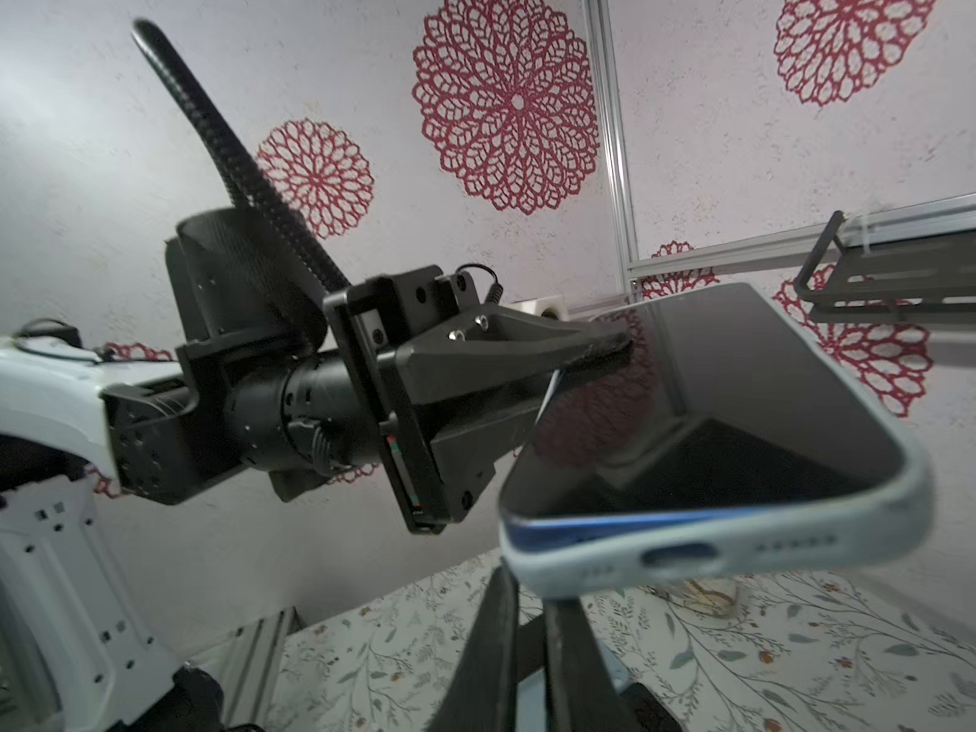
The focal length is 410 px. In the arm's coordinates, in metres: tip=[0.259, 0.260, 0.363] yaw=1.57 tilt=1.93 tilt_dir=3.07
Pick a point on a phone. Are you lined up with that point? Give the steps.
Phone: at (722, 459)
Where the gripper would land, going straight down: (529, 589)
Error right in the picture ≈ 0.040 m
Error up in the picture ≈ -0.018 m (measured parallel to the ground, though from here the point appears above the landing spot)
Picture right, in the arm's axes = (cos(yaw), sin(yaw)) = (cos(1.57), sin(1.57)) = (0.001, 1.000)
Picture up, in the arm's axes = (-sin(yaw), cos(yaw)) = (-1.000, 0.001)
Move = error right · picture right + error up · picture up = 0.040 · (0.001, 1.000) + (-0.018) · (-1.000, 0.001) = (0.018, 0.040) m
New position = tip + move = (0.259, 0.260) + (0.018, 0.040) = (0.277, 0.300) m
Length of the move = √(0.018² + 0.040²) = 0.044 m
Lined up (within 0.02 m)? 0.044 ≥ 0.02, so no
